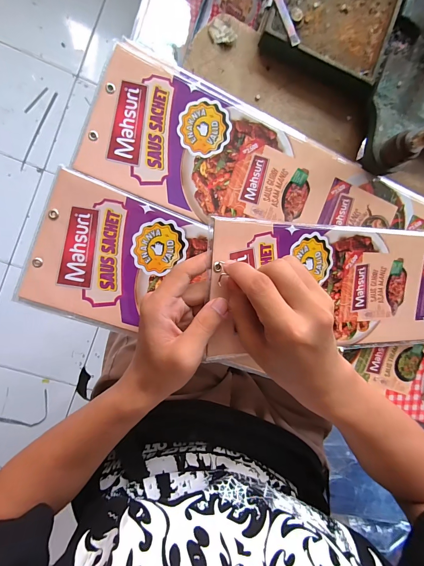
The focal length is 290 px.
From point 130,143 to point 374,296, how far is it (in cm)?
30.6

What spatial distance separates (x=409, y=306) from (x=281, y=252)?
190mm

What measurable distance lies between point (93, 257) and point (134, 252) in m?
0.040

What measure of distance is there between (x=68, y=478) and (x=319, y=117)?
1.550 ft

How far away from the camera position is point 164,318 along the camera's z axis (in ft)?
0.780

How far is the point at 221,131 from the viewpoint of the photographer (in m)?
0.304

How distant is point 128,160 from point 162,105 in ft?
0.215

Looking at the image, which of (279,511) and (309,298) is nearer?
(309,298)

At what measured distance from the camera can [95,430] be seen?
0.878 feet

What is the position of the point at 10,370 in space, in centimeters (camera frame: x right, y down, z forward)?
(-67.0, 29.3, 96.6)

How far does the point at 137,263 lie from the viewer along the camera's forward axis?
0.292m

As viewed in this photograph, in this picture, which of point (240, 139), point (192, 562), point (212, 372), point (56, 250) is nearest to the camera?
point (192, 562)

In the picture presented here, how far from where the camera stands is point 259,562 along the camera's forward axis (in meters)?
0.222

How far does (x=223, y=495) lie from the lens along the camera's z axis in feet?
0.885

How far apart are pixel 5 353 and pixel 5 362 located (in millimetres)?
30

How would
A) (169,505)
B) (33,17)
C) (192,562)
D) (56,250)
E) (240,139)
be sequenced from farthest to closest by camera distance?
1. (33,17)
2. (240,139)
3. (56,250)
4. (169,505)
5. (192,562)

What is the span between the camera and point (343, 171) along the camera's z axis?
0.334 metres

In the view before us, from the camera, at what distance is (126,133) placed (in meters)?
0.287

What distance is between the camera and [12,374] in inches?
37.93

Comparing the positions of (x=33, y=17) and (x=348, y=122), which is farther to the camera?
(x=33, y=17)

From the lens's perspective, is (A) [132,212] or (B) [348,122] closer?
(A) [132,212]

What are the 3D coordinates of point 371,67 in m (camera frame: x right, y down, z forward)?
(0.178, -0.242, 0.326)

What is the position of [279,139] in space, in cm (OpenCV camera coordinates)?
(7.4, -15.6, 31.6)
